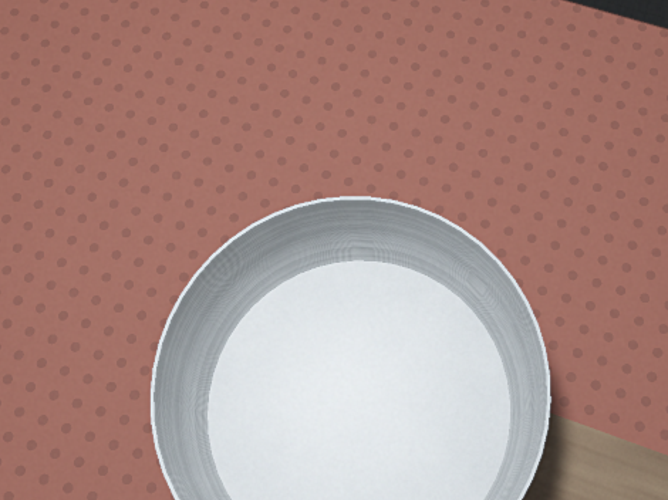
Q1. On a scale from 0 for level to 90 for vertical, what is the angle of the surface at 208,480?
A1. 78 degrees

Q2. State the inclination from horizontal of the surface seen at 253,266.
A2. 83 degrees

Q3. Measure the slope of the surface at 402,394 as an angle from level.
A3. 0 degrees

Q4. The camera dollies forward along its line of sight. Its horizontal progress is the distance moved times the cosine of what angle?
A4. 73 degrees

